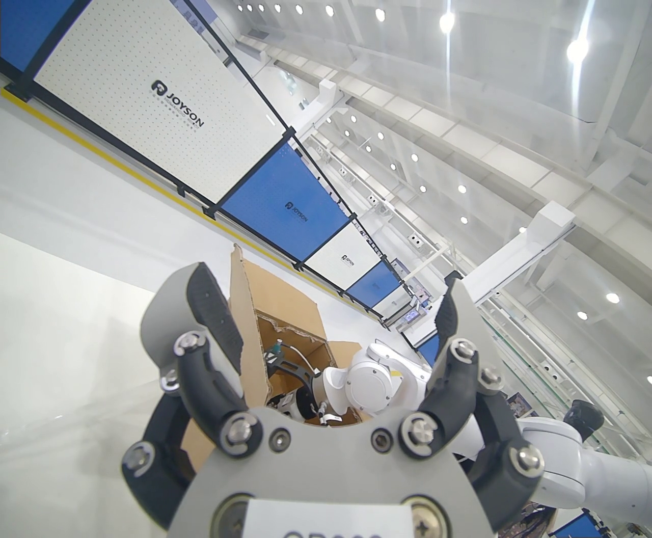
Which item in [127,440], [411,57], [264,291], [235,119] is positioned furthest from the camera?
[411,57]

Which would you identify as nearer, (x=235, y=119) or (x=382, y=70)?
(x=235, y=119)

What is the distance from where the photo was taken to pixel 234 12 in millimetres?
7205

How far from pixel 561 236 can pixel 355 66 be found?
8.959 meters

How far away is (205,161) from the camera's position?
206.9 cm

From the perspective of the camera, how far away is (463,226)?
933.3 centimetres

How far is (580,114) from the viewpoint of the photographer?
16.868 feet

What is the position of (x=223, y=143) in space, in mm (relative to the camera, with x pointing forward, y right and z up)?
(2034, -937, 1077)

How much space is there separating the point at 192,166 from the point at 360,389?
2362 millimetres

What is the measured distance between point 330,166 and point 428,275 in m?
5.832

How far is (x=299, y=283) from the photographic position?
3.269 m

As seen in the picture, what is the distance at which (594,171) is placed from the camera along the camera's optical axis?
572.5 cm

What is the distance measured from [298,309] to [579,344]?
36.584 feet

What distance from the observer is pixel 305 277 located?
12.048 feet

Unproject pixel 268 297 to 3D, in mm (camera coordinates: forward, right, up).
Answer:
(511, -136, -59)

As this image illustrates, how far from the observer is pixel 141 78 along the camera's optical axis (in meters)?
1.498

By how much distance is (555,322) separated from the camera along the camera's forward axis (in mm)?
8089

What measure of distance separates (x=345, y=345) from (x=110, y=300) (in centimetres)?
51.4

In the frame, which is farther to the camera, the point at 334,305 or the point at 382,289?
the point at 382,289

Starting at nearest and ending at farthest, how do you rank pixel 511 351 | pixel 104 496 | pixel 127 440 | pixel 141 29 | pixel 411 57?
pixel 104 496
pixel 127 440
pixel 141 29
pixel 411 57
pixel 511 351

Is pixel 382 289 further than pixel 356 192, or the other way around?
pixel 356 192

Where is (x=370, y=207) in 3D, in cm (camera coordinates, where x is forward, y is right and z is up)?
(969.2, 150.3, 248.1)

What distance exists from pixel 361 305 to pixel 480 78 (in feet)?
23.720
